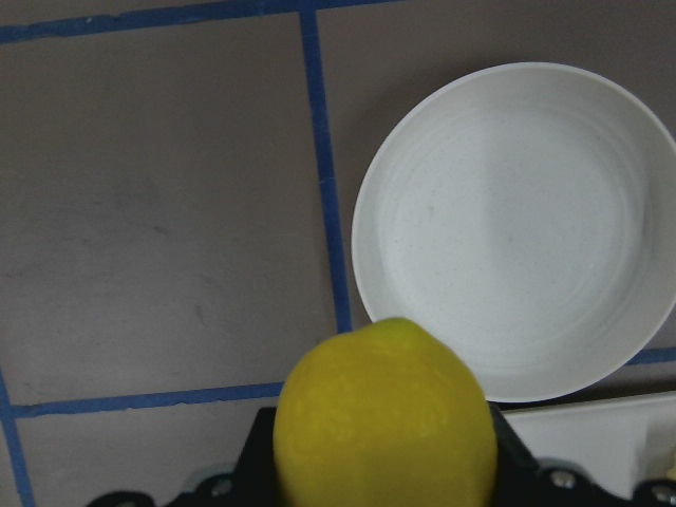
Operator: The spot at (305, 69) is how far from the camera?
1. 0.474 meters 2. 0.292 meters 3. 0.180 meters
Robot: 2
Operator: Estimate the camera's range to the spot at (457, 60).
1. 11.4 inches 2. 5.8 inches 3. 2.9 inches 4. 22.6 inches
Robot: 1
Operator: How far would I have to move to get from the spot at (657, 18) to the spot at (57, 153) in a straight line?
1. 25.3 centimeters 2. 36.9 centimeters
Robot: 2
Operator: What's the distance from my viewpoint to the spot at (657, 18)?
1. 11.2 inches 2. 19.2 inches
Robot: 1
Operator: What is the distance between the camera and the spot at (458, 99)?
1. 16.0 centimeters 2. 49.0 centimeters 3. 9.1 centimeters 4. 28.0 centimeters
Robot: 4
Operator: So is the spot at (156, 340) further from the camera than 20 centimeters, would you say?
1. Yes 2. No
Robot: 1
